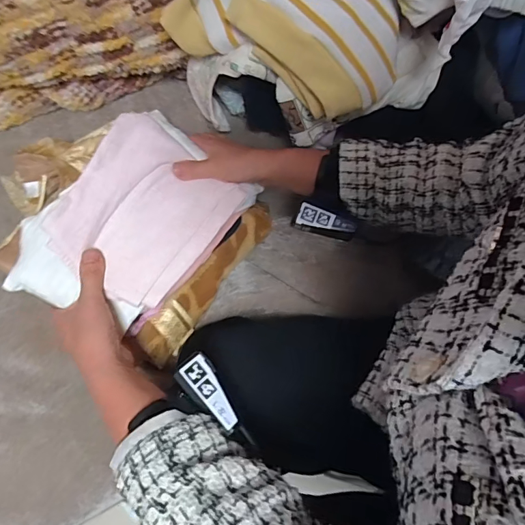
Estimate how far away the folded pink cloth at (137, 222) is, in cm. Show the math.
Edge pixels: (180, 131), (72, 269)
True span ≈ 18.8 cm
Apparent span = √((180 - 72)² + (269 - 131)²) = 175 px
Focal length ≈ 430 px
Distance from the camera = focal length × true span / apparent span = 430 × 18.8 / 175 = 46.2 cm
